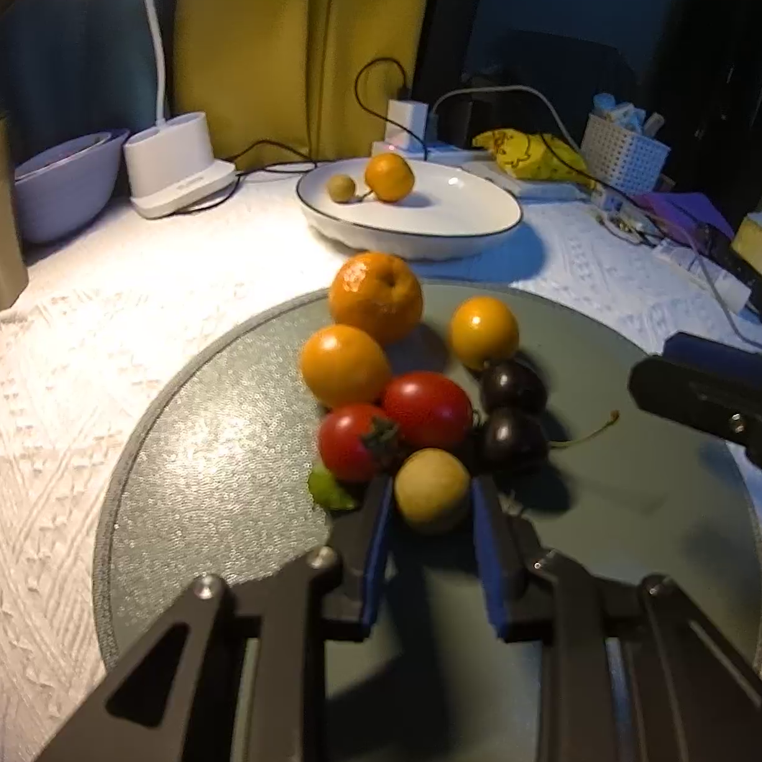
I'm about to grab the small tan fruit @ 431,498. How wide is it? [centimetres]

My estimate is 2.3 centimetres.

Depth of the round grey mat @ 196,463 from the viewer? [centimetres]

The camera is 12.5 centimetres from the round grey mat @ 196,463.

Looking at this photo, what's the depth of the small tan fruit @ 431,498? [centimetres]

About 11.1 centimetres.

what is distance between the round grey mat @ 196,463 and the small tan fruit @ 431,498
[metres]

They're about 0.091 metres apart.

